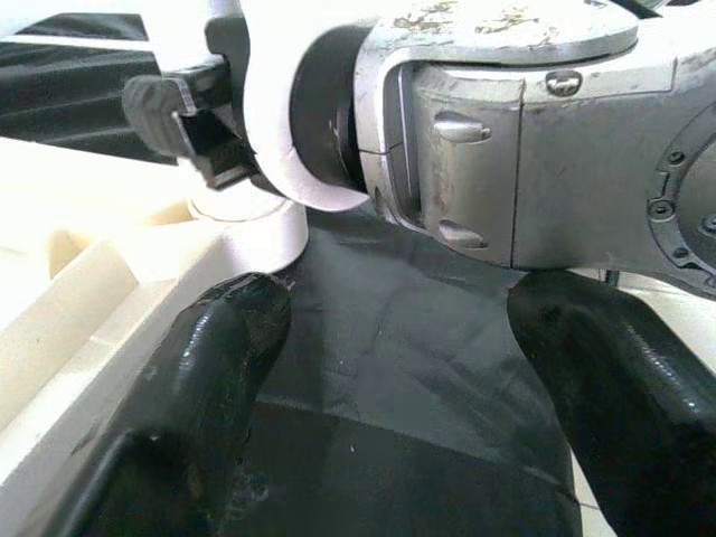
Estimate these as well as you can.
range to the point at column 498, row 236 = 9.0 centimeters.
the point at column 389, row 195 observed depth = 10.1 centimeters.
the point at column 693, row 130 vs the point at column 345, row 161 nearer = The point at column 693, row 130.
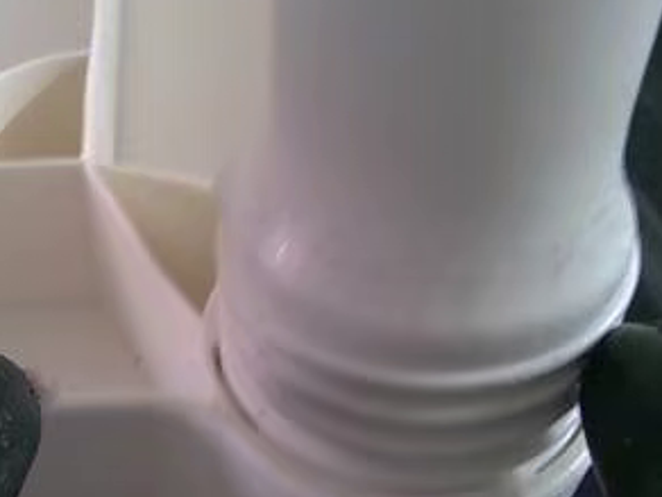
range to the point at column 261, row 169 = 9.2 centimeters.
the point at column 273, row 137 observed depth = 8.9 centimeters.
